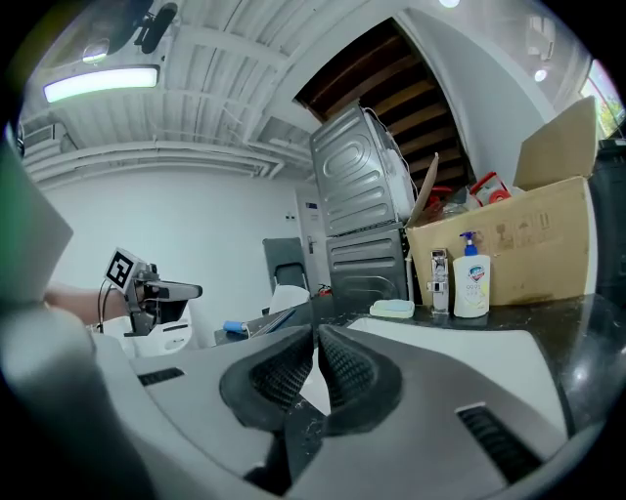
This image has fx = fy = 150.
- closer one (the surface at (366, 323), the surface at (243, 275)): surface at (366, 323)
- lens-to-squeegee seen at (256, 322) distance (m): 0.5
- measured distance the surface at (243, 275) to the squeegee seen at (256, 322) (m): 1.7
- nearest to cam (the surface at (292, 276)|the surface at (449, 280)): surface at (449, 280)
